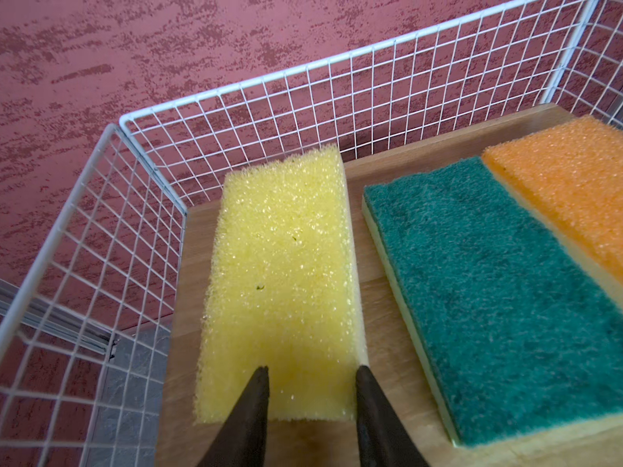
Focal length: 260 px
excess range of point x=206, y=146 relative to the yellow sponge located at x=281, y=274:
25cm
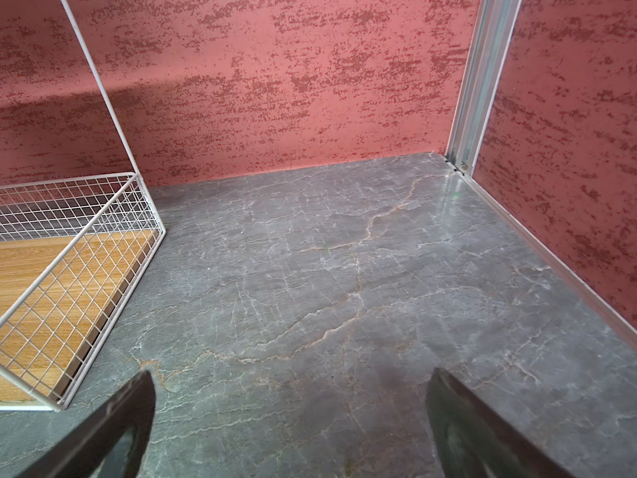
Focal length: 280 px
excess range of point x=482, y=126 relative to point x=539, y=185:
8cm
